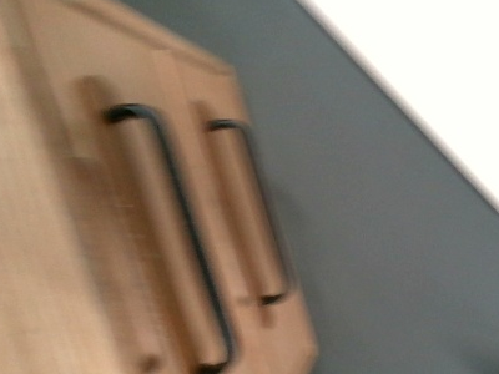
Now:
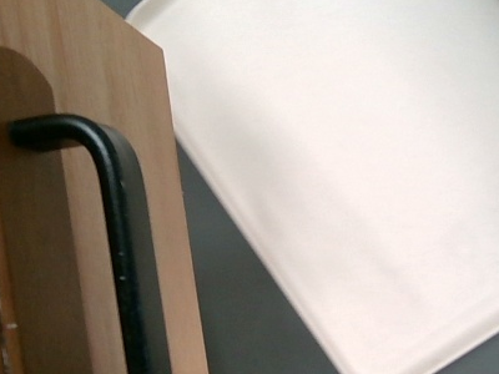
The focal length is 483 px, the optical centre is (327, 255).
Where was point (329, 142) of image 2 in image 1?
[479, 33]
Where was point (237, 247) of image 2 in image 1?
[409, 130]
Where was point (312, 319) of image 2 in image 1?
[477, 178]
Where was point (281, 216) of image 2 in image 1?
[444, 99]
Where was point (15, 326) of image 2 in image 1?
moved
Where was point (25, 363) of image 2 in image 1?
moved
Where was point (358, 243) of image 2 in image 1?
out of view
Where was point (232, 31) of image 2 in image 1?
out of view
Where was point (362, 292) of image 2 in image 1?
out of view
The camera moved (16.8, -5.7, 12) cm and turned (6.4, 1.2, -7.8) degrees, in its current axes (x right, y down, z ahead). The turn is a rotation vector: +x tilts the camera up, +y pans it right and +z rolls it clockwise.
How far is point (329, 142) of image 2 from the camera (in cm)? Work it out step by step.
In image 1: (479, 33)
Lens distortion: small
Corrected for the turn = (479, 33) rotated by (-6.4, -1.2, 7.8) degrees = (486, 117)
Disparity in x = 486 - 329 = 157 px
Pixels from centre = 486 - 327 = 159 px
Depth = (focal length × move right - pixels from centre × move ahead) / disparity = (483 × 16.8 - 159 × 12) / 157 = (8114.4 - 1908) / 157 = 6206.4 / 157 = 39.5 cm
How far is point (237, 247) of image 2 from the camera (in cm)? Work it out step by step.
In image 1: (409, 130)
Lens distortion: small
Corrected for the turn = (409, 130) rotated by (-6.4, -1.2, 7.8) degrees = (409, 198)
Disparity in x = 409 - 237 = 172 px
Pixels from centre = 409 - 327 = 82 px
Depth = (focal length × move right - pixels from centre × move ahead) / disparity = (483 × 16.8 - 82 × 12) / 172 = (8114.4 - 984) / 172 = 7130.4 / 172 = 41.5 cm
